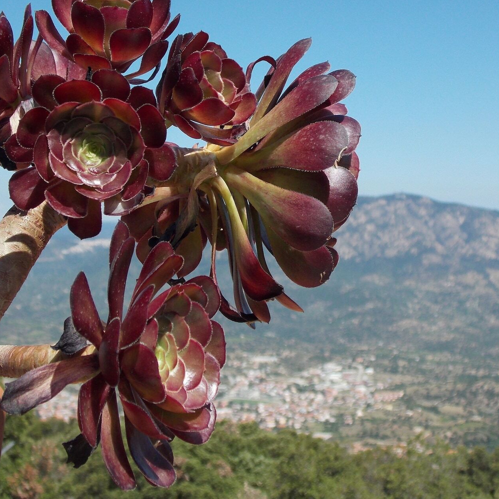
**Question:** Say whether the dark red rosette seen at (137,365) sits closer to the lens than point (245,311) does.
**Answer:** Yes.

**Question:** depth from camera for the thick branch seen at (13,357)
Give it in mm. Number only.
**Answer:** 461

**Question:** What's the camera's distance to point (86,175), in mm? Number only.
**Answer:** 480

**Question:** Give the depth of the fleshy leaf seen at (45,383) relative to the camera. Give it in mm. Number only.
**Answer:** 409

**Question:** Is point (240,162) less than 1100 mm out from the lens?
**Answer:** Yes.

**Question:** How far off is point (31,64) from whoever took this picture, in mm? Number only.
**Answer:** 546

